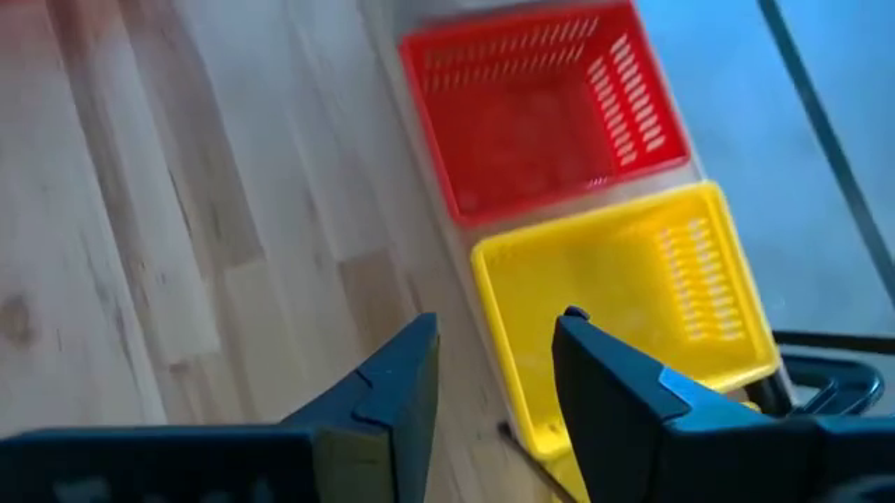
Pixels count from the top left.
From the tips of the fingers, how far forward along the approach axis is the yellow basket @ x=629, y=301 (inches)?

7.4 inches along the approach axis.

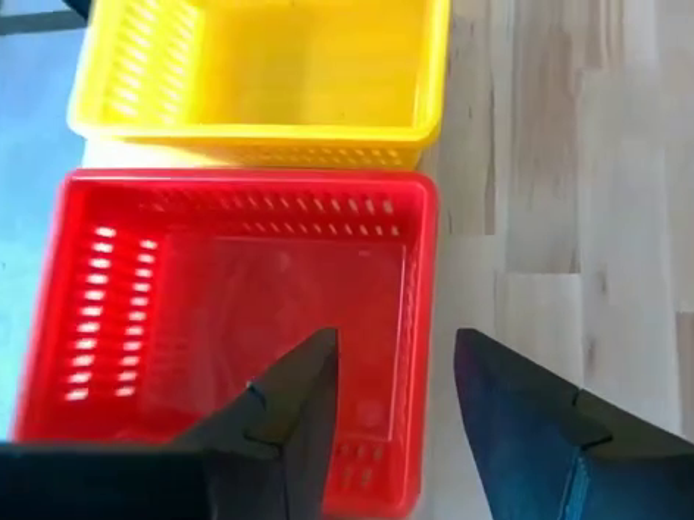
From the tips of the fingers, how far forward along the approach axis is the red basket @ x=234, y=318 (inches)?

5.3 inches along the approach axis.

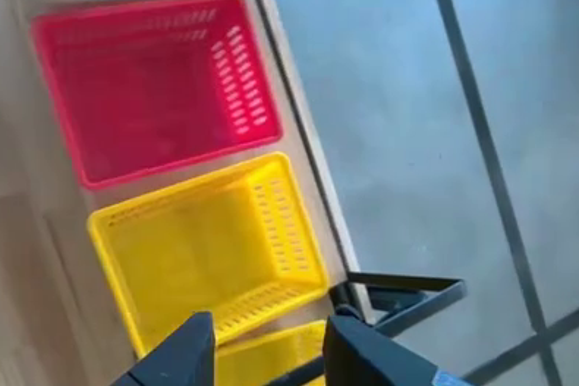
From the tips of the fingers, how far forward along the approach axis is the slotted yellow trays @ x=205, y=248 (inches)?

10.8 inches along the approach axis.

